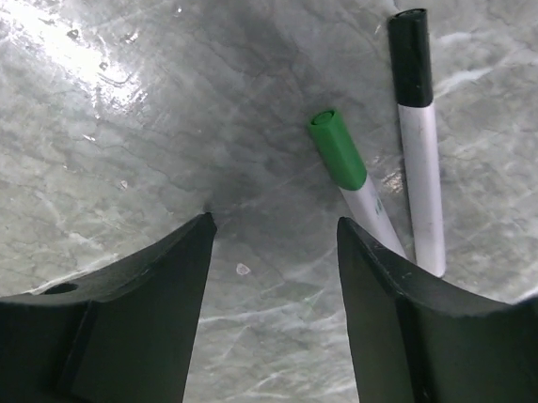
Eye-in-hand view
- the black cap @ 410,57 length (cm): 3.2
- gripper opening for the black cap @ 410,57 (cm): 1.2
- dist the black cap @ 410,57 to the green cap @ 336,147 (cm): 3.8
